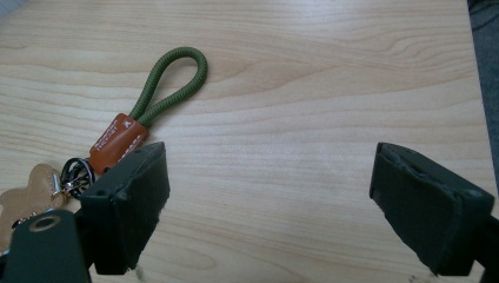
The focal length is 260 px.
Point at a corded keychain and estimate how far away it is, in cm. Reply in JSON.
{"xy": [25, 203], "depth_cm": 15.8}
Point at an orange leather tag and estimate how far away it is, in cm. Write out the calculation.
Pixel: (124, 137)
Edge pixels: (95, 171), (135, 122)
Size in pixels = √((135 − 95)² + (171 − 122)²) = 63 px
Real size ≈ 3.9 cm
Distance from the camera = focal length × real size ÷ size in pixels = 260 × 3.9 ÷ 63 = 16.1 cm
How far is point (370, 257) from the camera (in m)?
0.136
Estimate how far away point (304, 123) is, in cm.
16.4
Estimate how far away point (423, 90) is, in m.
0.164
